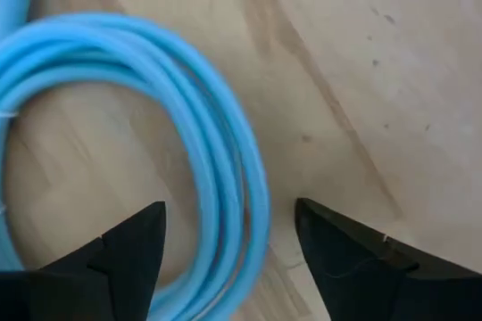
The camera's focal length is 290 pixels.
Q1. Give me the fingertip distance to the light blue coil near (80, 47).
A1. Close to 76 millimetres.

